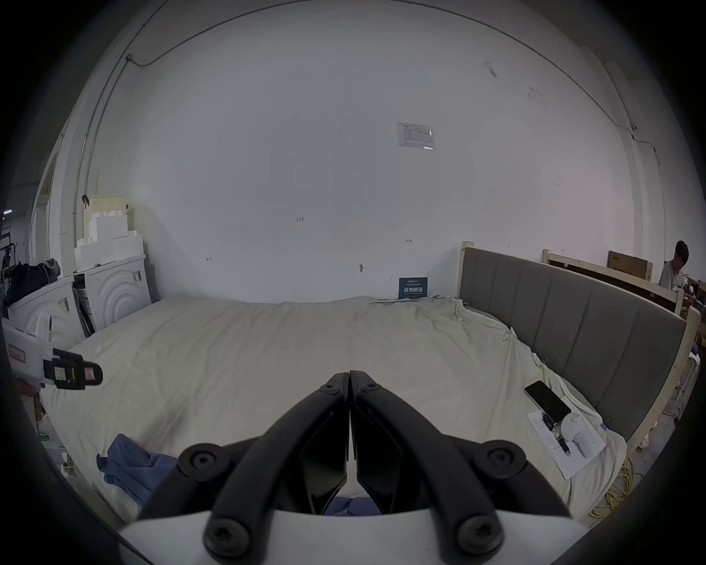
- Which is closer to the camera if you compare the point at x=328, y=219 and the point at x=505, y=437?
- The point at x=505, y=437 is the nearer one.
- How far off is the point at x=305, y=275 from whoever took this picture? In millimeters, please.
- It's 1183 millimeters away.
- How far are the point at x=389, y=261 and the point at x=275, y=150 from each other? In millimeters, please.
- Around 935 millimeters.
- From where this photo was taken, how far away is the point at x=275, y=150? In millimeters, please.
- It's about 1001 millimeters away.
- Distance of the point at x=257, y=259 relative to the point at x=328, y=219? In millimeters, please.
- 482 millimeters or so.
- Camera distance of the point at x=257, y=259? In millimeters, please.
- Its depth is about 1155 millimeters.
